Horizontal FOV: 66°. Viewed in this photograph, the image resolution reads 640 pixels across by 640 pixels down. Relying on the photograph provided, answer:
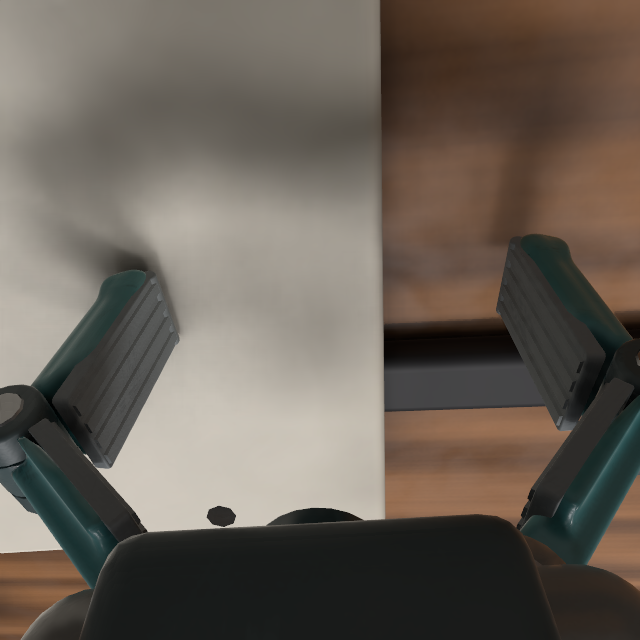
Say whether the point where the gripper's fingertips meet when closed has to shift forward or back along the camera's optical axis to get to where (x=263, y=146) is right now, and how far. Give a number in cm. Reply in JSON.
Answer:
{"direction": "back", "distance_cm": 2.3}

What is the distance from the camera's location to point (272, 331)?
143 mm

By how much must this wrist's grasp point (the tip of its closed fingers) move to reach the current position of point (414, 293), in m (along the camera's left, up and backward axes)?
(-0.029, -0.001, -0.024)

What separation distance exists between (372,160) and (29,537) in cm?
20.0

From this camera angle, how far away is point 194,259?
130 mm

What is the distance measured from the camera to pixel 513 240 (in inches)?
4.89

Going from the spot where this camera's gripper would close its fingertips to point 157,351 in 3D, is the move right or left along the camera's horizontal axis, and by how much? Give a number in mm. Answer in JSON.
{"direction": "left", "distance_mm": 44}

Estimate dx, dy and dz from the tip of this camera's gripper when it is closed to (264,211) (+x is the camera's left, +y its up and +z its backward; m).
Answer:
(0.015, 0.018, 0.014)

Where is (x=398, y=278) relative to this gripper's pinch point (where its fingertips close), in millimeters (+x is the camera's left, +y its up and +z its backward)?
(-24, 4, -20)

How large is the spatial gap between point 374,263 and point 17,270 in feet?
0.313

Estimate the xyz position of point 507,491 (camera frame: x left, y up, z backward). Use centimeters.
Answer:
(-9.2, -8.4, -24.1)

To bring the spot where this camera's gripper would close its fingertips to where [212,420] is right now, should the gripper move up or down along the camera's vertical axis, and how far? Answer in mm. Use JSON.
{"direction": "down", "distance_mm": 43}

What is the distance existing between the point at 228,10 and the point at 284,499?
0.520 feet

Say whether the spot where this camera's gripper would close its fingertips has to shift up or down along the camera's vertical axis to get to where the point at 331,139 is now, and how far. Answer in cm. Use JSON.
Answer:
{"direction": "up", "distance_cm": 3.2}

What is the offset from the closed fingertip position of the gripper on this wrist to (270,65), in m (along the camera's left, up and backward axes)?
(0.012, 0.045, 0.032)

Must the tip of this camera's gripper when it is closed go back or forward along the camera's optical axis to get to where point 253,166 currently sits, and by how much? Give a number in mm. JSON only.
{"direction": "back", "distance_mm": 20}

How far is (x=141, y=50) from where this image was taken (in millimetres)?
102

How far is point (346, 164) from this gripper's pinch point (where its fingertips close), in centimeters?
3.4

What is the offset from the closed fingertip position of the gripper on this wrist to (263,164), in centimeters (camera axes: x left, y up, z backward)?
(1.5, 2.7, 2.0)

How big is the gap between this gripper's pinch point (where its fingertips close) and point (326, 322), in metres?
0.012
